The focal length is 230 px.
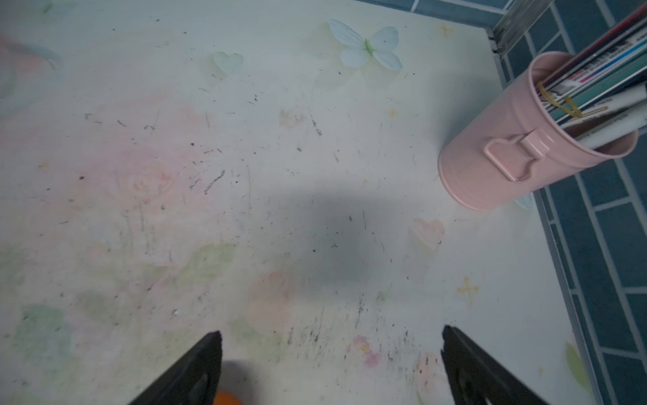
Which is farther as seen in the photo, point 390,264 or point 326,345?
point 390,264

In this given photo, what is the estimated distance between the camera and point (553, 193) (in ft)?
1.006

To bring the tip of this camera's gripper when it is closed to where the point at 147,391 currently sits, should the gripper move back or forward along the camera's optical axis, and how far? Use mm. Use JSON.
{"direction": "back", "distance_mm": 29}

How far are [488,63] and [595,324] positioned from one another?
0.363 metres

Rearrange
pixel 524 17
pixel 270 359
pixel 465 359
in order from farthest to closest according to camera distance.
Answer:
pixel 524 17 → pixel 270 359 → pixel 465 359

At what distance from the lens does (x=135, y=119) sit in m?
0.235

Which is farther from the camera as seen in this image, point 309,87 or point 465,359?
point 309,87

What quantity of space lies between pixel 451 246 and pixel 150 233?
0.300 meters

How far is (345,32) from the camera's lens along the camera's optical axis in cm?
33.4

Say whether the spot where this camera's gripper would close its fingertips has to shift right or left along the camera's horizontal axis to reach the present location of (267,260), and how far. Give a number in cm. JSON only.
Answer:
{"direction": "left", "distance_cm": 5.5}

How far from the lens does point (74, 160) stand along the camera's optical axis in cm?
21.3

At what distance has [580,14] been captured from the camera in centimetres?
30.8

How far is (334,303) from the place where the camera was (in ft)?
0.694

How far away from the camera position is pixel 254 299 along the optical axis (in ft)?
0.660

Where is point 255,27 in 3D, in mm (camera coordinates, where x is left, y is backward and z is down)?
(94, -306, -227)

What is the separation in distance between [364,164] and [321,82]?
12.0 centimetres

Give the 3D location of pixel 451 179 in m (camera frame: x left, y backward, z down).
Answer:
(-0.146, -0.267, -0.032)

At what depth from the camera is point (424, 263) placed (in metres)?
0.240

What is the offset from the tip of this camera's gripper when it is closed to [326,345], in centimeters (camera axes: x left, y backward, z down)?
(0.0, -10.4, 6.0)

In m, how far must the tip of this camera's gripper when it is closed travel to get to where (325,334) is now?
0.119

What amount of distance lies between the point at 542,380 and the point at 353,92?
35.5cm

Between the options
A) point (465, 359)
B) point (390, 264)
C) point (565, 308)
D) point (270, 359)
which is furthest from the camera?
point (565, 308)

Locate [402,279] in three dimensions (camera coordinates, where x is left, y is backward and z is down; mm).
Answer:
(-77, -230, 66)

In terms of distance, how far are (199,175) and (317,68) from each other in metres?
0.198

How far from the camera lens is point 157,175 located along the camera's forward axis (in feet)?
0.725

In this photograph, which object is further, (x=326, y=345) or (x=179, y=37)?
(x=179, y=37)

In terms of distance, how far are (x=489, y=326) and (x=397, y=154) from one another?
7.73 inches
